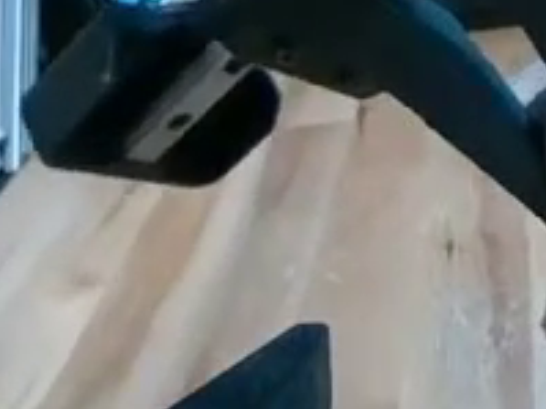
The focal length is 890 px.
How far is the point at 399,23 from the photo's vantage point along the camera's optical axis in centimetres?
16.0

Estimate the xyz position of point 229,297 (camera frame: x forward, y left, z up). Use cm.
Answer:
(36.1, 1.6, -3.7)

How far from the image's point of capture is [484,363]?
0.290 metres

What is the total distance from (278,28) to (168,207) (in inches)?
10.77

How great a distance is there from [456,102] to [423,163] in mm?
255

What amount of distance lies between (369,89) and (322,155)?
0.268m

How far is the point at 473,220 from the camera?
0.360 metres

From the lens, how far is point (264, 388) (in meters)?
0.088

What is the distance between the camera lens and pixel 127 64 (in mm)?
190

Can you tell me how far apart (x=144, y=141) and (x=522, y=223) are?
192 millimetres

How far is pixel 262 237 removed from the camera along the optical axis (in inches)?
15.43

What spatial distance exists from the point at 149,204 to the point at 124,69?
258 mm

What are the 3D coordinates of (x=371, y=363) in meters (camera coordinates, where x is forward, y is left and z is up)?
(0.306, -0.035, -0.055)

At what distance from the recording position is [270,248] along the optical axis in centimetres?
38.4

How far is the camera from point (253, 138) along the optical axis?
0.764 ft

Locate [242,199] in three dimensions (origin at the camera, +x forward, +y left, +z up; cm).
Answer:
(42.6, 1.2, 0.3)

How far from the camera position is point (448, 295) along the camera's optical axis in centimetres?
32.4
